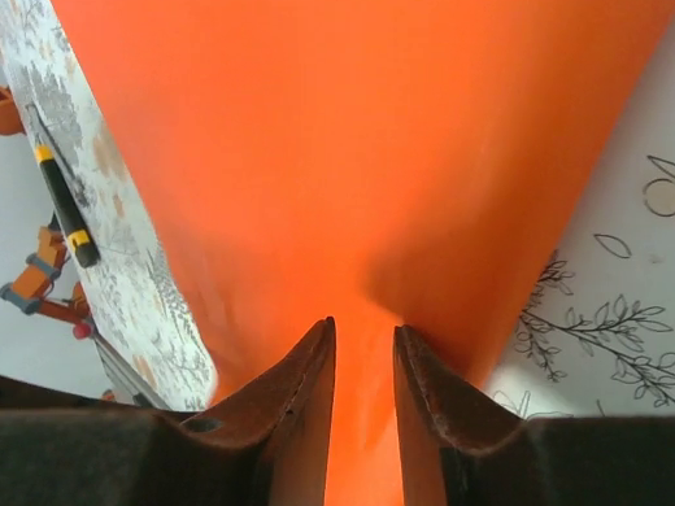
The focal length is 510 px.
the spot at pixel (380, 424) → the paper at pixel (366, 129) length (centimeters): 10.4
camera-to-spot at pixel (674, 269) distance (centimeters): 9.3
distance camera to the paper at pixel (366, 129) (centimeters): 14.2
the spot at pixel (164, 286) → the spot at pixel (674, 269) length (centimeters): 34.8
